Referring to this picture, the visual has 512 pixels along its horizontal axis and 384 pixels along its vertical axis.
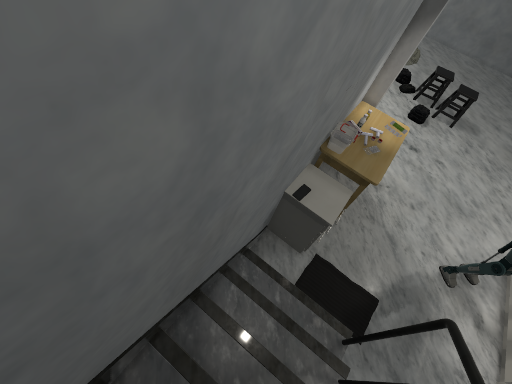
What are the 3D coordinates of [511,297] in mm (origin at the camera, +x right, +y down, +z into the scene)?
(2255, 931, 2279)

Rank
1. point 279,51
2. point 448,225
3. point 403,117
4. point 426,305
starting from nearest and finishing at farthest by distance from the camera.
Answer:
point 279,51
point 426,305
point 448,225
point 403,117

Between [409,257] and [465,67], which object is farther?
[465,67]

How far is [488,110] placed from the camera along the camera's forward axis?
174.11 inches

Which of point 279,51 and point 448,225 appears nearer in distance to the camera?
point 279,51

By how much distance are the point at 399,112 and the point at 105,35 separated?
4.384m

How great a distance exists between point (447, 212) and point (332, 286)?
175.5 cm

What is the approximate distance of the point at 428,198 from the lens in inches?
115.32

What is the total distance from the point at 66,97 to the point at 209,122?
252mm

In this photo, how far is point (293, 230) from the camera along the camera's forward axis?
208.3cm

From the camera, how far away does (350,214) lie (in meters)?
2.587

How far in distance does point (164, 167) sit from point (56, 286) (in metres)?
0.245

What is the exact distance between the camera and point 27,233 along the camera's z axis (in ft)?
0.975

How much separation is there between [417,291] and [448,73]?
132.99 inches

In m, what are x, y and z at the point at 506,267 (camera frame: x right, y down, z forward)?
(1.844, 0.556, 1.902)

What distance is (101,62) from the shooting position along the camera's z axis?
0.817 ft

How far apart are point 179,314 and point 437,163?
3524mm

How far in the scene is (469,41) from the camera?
5521 millimetres

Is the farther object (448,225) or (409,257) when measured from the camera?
(448,225)

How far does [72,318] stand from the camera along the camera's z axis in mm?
496

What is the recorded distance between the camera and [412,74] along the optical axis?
464.6 cm

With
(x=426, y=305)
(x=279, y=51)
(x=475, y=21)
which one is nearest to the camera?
(x=279, y=51)

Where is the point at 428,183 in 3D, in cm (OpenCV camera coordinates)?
(205.2, -10.1, 307.3)
